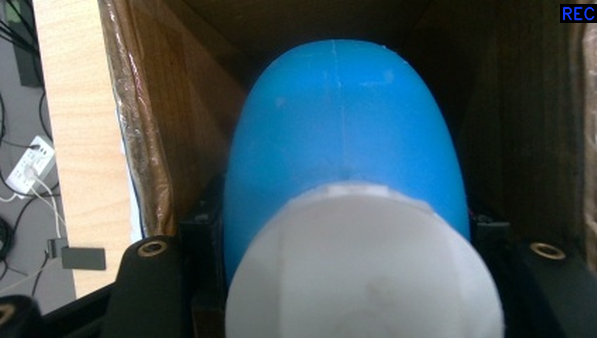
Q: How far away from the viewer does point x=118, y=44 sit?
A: 7.0 centimetres.
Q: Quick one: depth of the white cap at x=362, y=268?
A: 5.8 centimetres.
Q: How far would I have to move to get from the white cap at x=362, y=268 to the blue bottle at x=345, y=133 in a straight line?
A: 3.4 centimetres.
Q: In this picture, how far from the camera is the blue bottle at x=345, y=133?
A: 7.7 centimetres.
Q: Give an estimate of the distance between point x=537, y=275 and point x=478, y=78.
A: 6.2 centimetres.
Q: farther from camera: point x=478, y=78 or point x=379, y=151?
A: Point x=478, y=78.
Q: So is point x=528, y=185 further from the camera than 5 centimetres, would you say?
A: Yes.
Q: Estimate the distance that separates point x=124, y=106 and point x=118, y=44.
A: 1.4 centimetres.
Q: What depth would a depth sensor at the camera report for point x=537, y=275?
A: 6.3 centimetres.
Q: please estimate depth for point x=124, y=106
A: 7.2 centimetres.
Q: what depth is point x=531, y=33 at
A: 7.0 centimetres.
